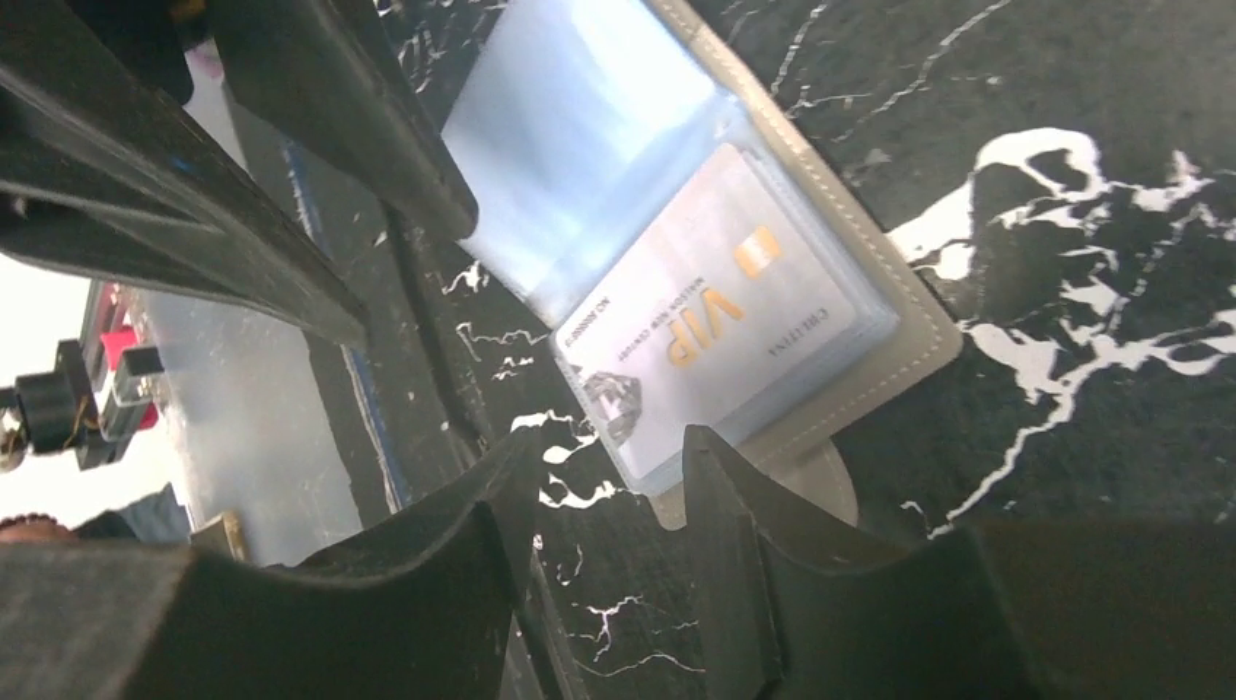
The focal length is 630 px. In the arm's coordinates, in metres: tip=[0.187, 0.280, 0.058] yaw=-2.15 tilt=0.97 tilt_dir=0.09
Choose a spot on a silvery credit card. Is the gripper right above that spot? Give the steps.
Silvery credit card: at (719, 305)
Spot straight below the gripper: (690, 411)
Error right in the picture ≈ 0.008 m
Error up in the picture ≈ 0.029 m
Picture right, in the arm's axes = (cos(yaw), sin(yaw)) = (cos(-2.15), sin(-2.15)) = (-0.547, -0.837)
Picture up, in the arm's axes = (-sin(yaw), cos(yaw)) = (0.837, -0.547)
Move = error right · picture right + error up · picture up = 0.008 · (-0.547, -0.837) + 0.029 · (0.837, -0.547) = (0.020, -0.023) m
Target = tip + move = (0.187, 0.280) + (0.020, -0.023) = (0.207, 0.257) m
Distance to move = √(0.020² + (-0.023)²) = 0.030 m
Lined up (within 0.02 m)? 0.030 ≥ 0.02, so no
